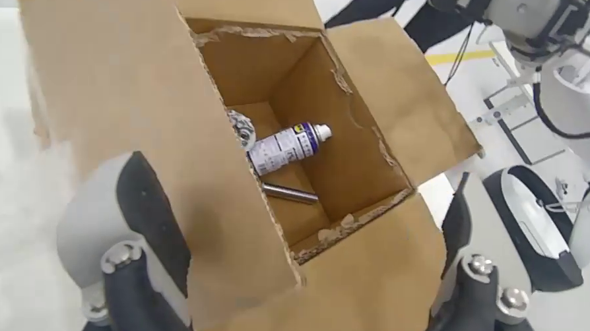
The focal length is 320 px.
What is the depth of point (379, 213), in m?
0.318
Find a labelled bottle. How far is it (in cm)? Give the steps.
Pixel: (300, 141)
Opposite edges: (284, 129), (296, 160)
Apparent span = sqrt((296 - 284)^2 + (160 - 129)^2) = 33 px
True span: about 4.3 cm
Distance from the camera = focal length * true span / apparent span = 320 * 4.3 / 33 = 41.7 cm
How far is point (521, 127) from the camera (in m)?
2.637
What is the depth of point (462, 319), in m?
0.076
